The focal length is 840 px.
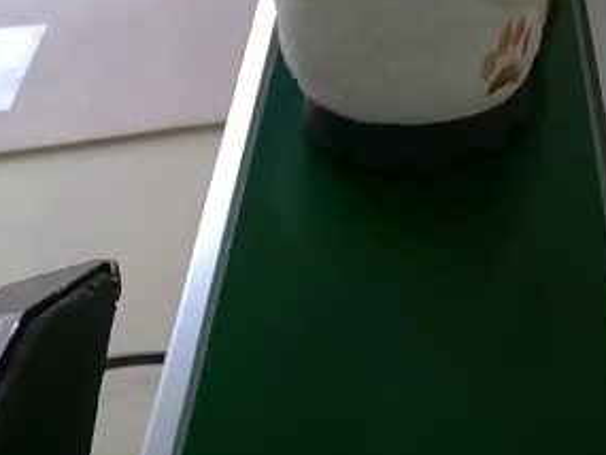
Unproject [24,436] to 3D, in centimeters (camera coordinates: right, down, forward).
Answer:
(-2.4, 1.8, 7.2)

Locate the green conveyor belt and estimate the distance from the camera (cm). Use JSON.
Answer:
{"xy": [407, 441], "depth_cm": 13.3}

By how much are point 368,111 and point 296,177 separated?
0.068 ft

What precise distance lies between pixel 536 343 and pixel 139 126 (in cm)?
17.5

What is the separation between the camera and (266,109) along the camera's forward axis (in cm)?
19.4

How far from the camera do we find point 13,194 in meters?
0.268

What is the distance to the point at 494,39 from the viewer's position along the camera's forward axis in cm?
16.0

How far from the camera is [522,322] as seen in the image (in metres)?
0.146

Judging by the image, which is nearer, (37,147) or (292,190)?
(292,190)

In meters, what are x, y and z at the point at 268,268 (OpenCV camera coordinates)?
(-0.007, 0.008, 0.162)

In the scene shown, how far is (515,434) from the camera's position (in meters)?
0.131

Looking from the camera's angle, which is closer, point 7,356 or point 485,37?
point 7,356

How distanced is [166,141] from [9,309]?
0.668ft

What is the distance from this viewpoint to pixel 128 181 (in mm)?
267

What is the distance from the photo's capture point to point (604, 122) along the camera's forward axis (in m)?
0.176

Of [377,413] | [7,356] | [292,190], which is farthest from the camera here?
[292,190]

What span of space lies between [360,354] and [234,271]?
3.2 cm

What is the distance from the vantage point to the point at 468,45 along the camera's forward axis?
0.167 meters
